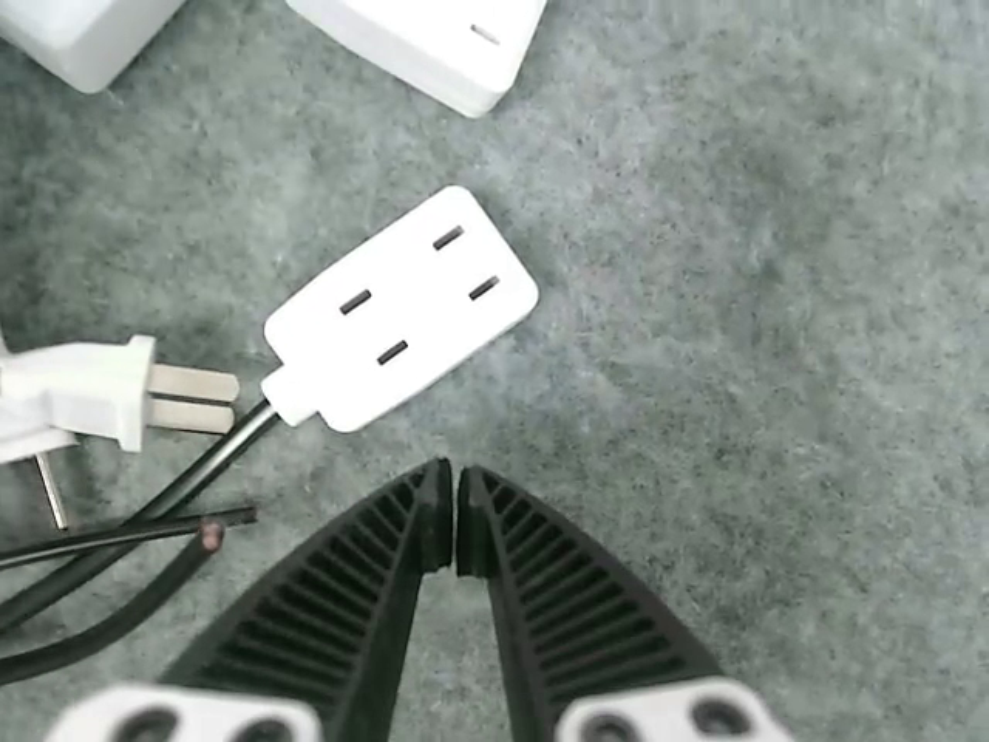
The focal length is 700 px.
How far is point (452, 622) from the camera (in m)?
0.153
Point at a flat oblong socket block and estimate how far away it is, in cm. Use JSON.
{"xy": [402, 311], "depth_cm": 14.0}
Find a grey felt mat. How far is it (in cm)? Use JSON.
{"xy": [742, 311], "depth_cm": 16.8}
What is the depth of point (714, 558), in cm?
16.3
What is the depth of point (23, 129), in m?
0.147
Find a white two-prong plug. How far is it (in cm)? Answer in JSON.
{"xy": [96, 398], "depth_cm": 12.8}
